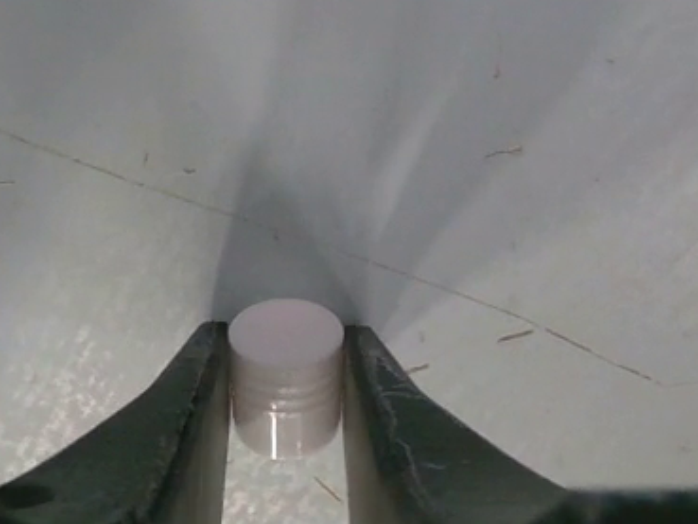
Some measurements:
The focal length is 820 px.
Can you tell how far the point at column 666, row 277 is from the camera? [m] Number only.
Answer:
0.15
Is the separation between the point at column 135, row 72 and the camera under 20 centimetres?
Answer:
yes
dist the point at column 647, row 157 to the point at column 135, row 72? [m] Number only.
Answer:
0.08
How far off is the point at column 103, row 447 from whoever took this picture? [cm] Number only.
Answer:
9
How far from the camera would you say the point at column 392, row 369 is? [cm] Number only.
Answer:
12
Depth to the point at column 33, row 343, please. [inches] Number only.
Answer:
6
